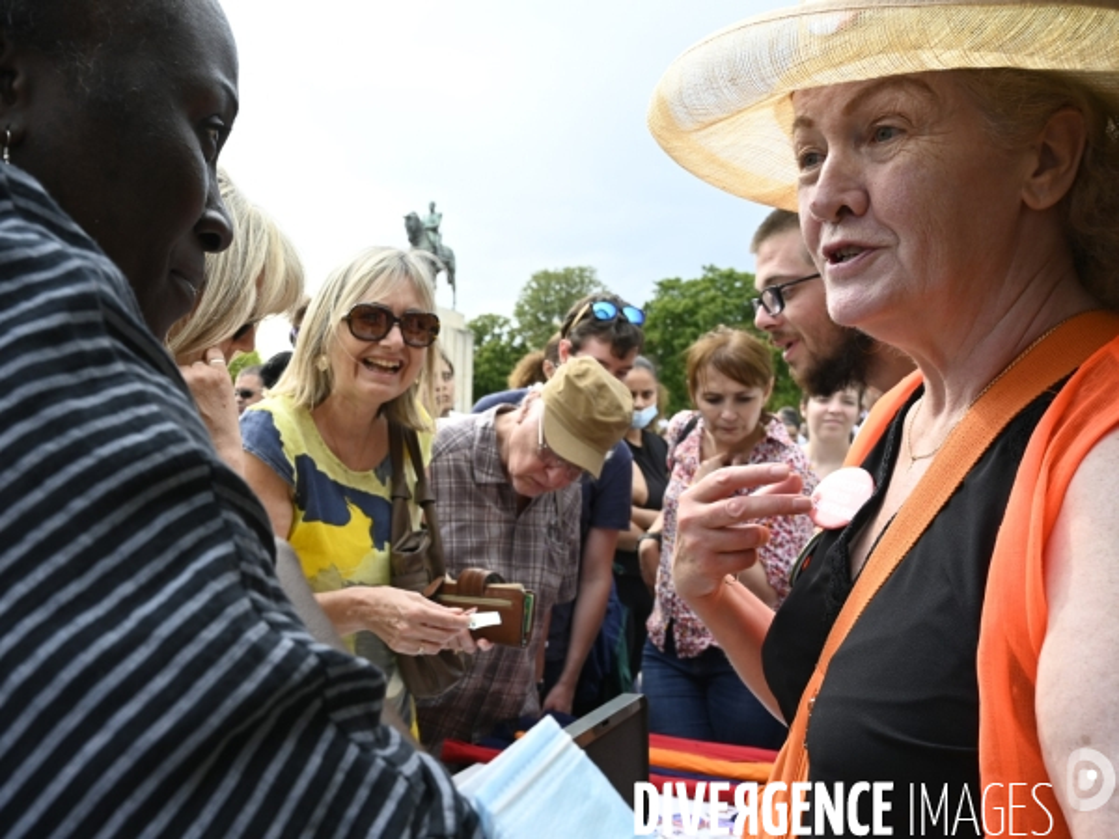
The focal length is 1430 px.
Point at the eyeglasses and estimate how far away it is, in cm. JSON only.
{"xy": [386, 321], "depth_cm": 220.5}
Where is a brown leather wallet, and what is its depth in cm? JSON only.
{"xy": [491, 601], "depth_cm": 207.8}
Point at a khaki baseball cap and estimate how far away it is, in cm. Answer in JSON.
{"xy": [586, 412], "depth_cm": 238.8}
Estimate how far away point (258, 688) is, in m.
1.026
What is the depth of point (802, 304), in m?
2.088
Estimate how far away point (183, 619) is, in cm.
102.7
